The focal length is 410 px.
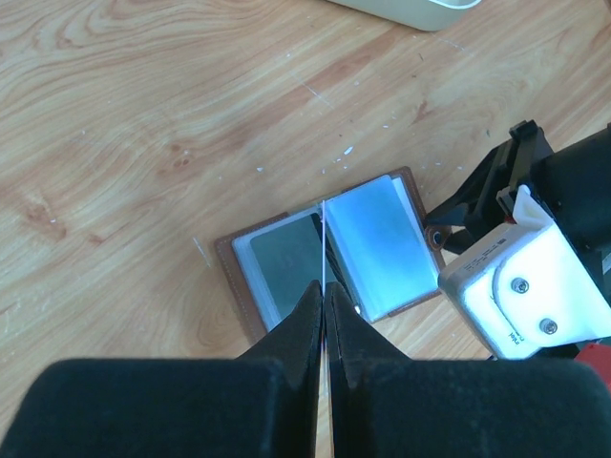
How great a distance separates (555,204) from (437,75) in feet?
0.623

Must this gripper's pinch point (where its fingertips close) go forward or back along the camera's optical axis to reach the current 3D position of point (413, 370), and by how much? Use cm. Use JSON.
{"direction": "back", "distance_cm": 11.6}

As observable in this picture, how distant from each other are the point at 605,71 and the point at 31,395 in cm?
51.1

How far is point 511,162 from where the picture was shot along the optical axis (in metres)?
0.225

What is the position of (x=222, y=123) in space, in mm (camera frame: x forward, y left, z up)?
(295, 58, 74)

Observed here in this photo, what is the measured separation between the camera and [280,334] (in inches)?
3.56

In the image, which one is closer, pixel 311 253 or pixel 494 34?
pixel 311 253

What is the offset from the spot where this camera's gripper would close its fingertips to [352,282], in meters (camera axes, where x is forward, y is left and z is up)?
(0.153, -0.027, -0.020)

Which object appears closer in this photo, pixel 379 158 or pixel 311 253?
pixel 311 253

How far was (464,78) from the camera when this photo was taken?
0.348 metres

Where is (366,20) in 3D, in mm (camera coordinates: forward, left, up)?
(327, -49, 167)

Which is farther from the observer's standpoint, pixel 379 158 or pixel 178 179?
pixel 379 158

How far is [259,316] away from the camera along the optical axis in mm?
288

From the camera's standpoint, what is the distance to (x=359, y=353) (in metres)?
0.079

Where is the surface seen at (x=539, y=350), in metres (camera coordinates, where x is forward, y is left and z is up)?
(0.148, -0.088, -0.046)

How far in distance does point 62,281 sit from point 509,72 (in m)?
0.391

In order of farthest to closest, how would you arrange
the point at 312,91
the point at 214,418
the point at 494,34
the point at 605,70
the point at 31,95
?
the point at 605,70
the point at 494,34
the point at 312,91
the point at 31,95
the point at 214,418

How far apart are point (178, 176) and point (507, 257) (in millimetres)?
218

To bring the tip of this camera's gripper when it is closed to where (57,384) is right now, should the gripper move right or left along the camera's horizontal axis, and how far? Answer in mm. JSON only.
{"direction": "left", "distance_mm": 27}

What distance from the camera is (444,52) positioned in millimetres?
344

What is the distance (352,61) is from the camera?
32.2cm

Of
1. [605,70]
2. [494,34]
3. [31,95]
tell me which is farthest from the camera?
[605,70]

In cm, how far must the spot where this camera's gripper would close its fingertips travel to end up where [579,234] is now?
13.2

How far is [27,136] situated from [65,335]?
126 millimetres

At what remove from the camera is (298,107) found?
0.309 m

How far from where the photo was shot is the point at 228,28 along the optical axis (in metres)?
0.299

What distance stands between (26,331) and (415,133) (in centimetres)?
30.6
